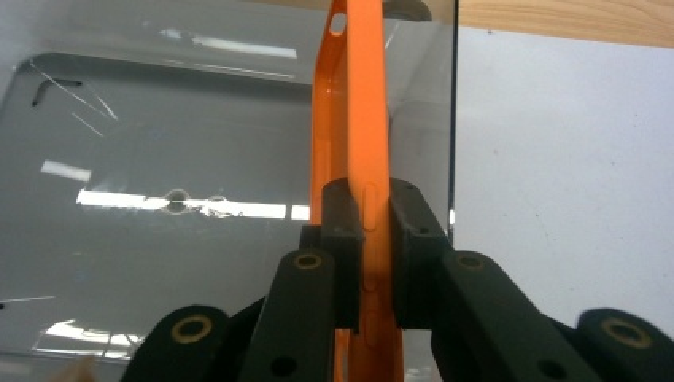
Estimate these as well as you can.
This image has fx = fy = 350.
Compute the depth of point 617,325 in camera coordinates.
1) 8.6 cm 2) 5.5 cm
2) 5.5 cm
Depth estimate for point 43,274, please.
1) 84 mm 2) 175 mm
2) 175 mm
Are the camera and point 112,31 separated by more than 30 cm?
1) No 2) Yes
1) No
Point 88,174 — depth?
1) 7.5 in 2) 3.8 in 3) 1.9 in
1) 7.5 in
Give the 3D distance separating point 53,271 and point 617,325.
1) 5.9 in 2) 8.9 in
2) 8.9 in
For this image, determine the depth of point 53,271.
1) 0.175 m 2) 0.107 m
1) 0.175 m
